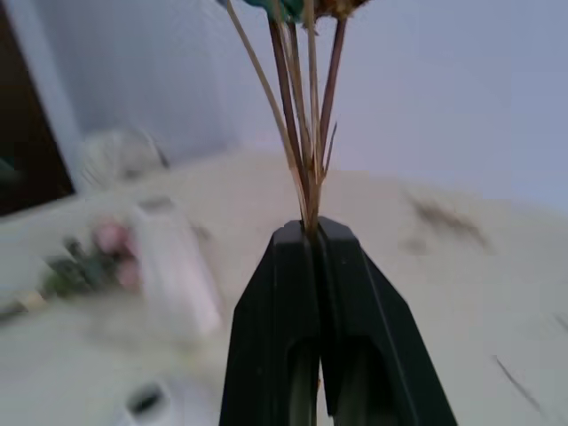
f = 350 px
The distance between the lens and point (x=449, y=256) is 0.414 m.
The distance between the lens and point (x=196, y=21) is 0.860 m.
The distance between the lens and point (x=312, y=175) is 0.088 m.
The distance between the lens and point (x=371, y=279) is 0.069 m.
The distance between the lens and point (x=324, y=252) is 0.075 m.
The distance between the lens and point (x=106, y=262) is 0.401 m.
